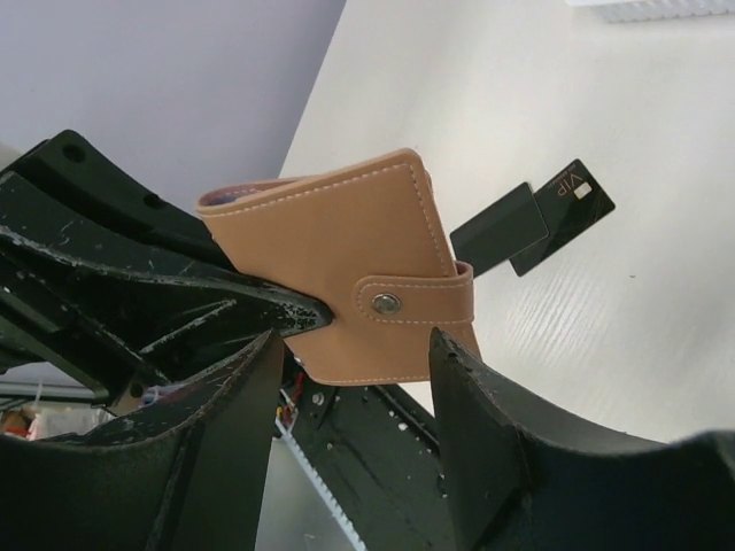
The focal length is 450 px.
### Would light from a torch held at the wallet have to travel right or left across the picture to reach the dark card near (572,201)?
right

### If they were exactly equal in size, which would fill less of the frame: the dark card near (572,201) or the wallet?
the dark card

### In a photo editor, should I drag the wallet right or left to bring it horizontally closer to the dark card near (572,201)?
right

